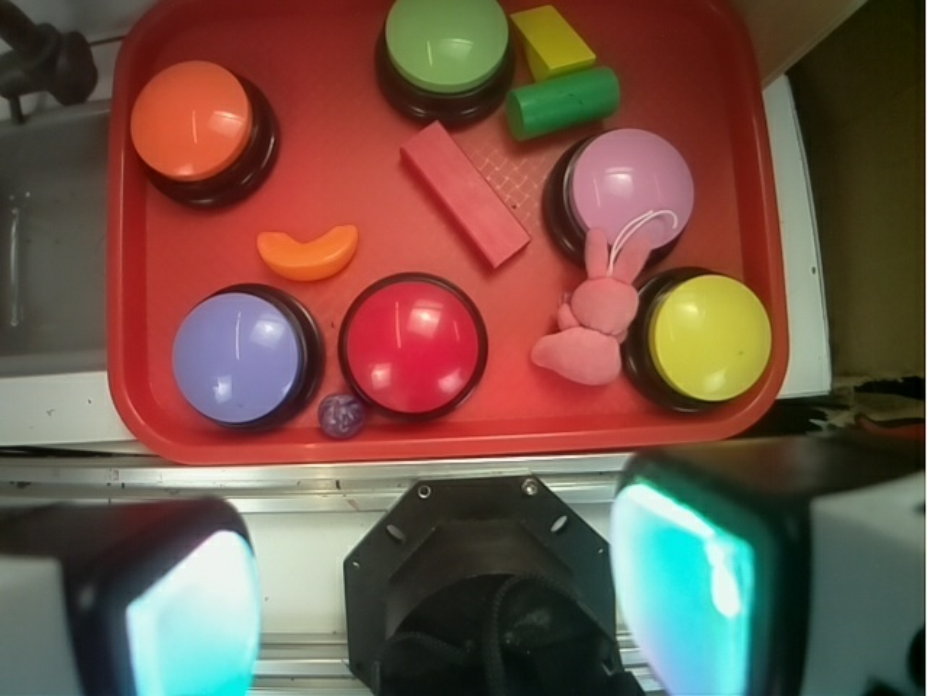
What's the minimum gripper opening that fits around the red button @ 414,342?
Approx. 82 mm
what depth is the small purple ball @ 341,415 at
Approx. 276 mm
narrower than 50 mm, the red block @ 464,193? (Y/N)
Y
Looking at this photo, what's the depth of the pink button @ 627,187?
Approx. 257 mm
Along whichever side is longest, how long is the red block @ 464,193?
Approx. 90 mm
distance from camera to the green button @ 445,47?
Approx. 266 mm
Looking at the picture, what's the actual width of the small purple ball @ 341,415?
Approx. 27 mm
